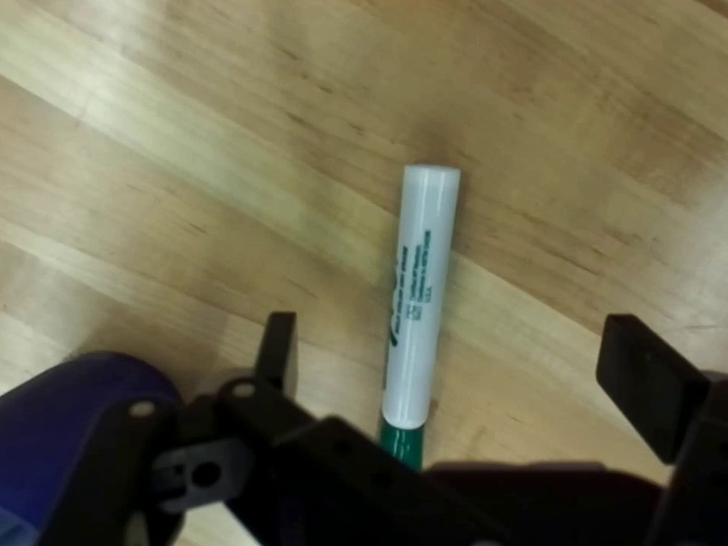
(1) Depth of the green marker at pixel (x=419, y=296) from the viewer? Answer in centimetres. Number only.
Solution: 18.8
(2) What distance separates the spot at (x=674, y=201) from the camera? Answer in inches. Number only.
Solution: 7.8
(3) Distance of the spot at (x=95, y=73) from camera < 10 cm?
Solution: no
